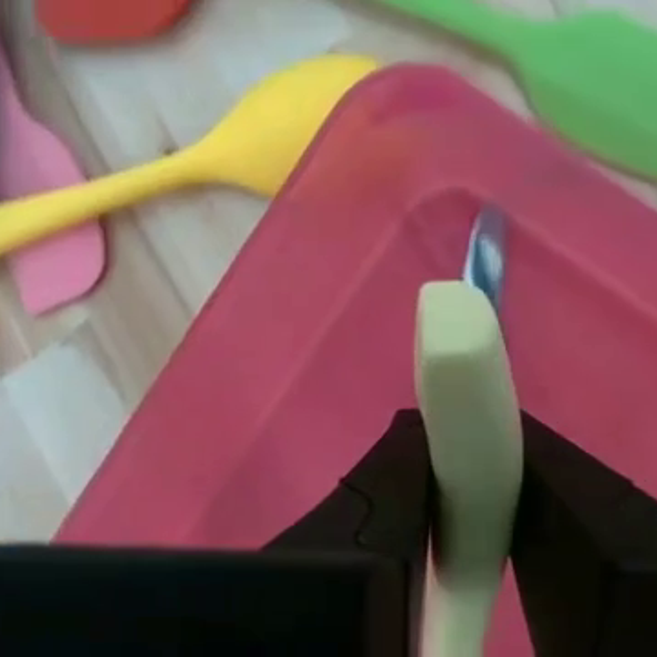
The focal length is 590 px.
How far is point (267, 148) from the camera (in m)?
0.184
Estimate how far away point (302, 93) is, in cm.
18.2
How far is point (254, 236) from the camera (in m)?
0.193
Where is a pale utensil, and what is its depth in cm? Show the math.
Location: (464, 395)
Opposite edges: (427, 434), (522, 432)
Size in pixels = √((522 - 427)² + (434 - 432)²) = 95 px
True size ≈ 1.3 cm
Distance = focal length × true size / size in pixels = 590 × 1.3 / 95 = 8.1 cm
